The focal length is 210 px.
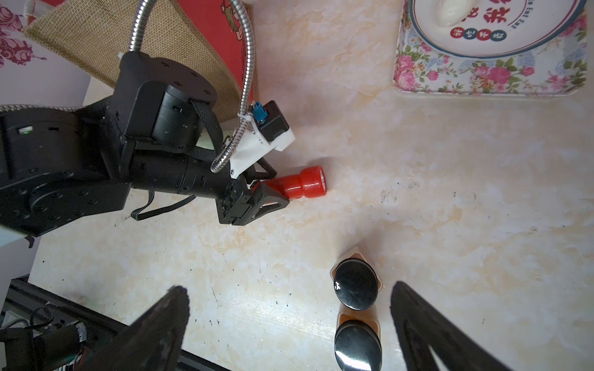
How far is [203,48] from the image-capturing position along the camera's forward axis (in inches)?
11.14

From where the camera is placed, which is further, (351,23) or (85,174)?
(351,23)

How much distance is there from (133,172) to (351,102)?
12.72 inches

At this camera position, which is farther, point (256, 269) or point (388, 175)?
point (256, 269)

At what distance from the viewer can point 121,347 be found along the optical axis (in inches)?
2.38

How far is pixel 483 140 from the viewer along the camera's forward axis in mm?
288

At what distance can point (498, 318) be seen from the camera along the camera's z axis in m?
0.248

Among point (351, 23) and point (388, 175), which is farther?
point (351, 23)

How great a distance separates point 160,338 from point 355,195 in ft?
0.961

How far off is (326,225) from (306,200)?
5.0cm

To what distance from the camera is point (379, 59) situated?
358 mm

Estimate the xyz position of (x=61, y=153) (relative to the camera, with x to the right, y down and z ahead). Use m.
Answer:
(-0.174, -0.017, 0.158)

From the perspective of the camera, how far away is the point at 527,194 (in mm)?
262

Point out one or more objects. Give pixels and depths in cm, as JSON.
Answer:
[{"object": "plate", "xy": [432, 33], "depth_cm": 32.4}]

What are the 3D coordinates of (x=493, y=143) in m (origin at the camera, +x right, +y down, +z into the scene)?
(0.280, -0.044, 0.284)

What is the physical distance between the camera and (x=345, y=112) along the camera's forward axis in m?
0.357

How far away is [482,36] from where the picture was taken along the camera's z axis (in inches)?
11.98

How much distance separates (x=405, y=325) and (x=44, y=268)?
0.791 m
